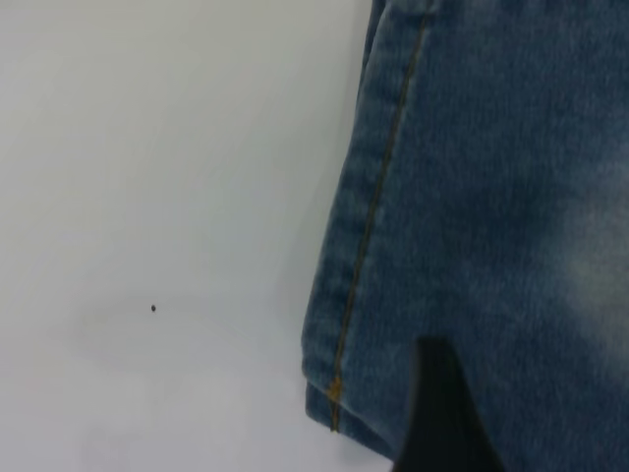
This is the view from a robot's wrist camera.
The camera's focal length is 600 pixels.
Relative to the camera, point (5, 444) sits at a depth of twenty-five centimetres.
Relative to the camera, point (472, 364) sits at a depth of eighteen centimetres.
Relative to the camera, point (441, 377) sits at a depth of eleven centimetres.
Relative to the camera, point (4, 456) sits at a depth of twenty-five centimetres.
